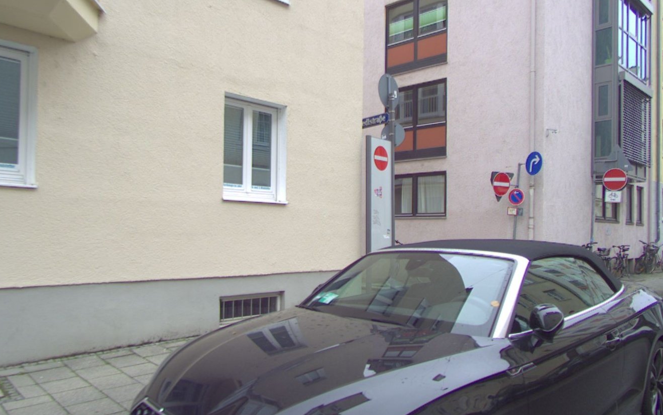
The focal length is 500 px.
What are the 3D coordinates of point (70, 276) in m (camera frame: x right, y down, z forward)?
(-2.71, 0.69, 4.89)

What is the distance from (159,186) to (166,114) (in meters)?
0.84

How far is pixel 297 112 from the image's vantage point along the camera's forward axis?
7293mm

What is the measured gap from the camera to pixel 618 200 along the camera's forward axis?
58.2ft

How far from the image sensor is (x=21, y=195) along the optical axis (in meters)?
4.58

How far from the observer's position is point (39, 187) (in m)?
4.70

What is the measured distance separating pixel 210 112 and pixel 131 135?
1143 mm

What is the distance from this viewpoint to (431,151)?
1542 centimetres

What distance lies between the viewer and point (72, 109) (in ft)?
16.3

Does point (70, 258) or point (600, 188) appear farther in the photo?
point (600, 188)

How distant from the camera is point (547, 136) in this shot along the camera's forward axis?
1347 cm

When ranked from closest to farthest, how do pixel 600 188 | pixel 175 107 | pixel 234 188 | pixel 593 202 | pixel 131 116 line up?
pixel 131 116 < pixel 175 107 < pixel 234 188 < pixel 593 202 < pixel 600 188

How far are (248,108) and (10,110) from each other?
303 centimetres

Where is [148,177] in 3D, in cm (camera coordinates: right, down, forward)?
(-211, -34, 557)

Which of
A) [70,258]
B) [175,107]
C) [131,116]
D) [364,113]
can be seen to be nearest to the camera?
[70,258]

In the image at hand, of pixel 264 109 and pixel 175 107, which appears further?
pixel 264 109

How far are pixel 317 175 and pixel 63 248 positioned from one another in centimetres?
381

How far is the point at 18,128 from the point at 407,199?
12822 mm

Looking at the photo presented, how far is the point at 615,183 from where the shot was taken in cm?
1497

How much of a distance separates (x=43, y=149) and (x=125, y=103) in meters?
1.04

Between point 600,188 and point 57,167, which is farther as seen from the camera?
point 600,188

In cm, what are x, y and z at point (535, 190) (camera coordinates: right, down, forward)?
(516, -39, 1348)

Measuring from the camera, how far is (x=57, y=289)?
4.78m
